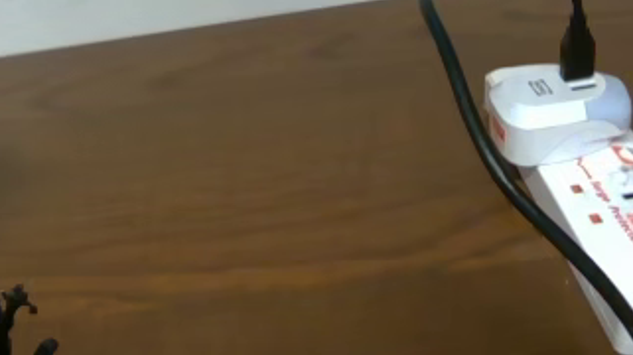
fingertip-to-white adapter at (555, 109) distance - 264 millimetres
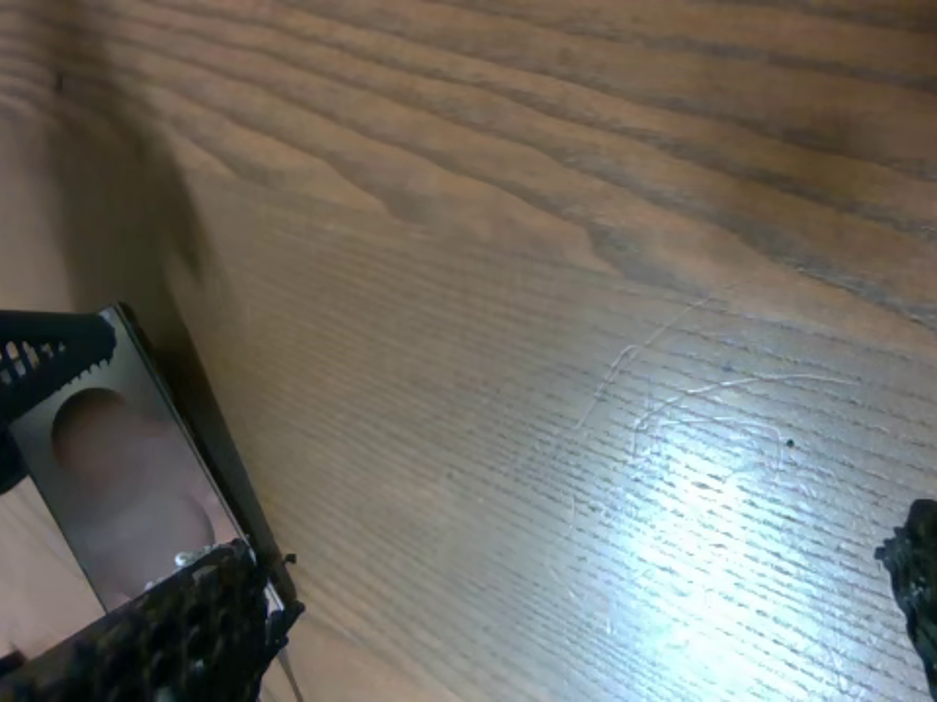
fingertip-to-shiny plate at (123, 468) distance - 285 millimetres
